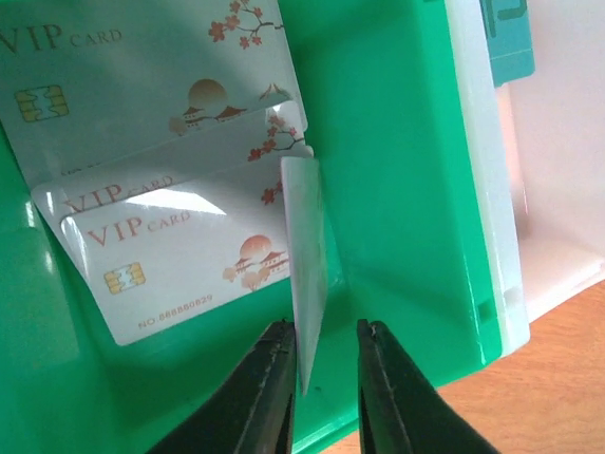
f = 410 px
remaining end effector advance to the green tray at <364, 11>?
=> 59 millimetres
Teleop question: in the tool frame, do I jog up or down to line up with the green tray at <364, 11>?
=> up
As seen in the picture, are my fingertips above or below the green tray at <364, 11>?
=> below
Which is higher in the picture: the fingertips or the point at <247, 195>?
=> the point at <247, 195>
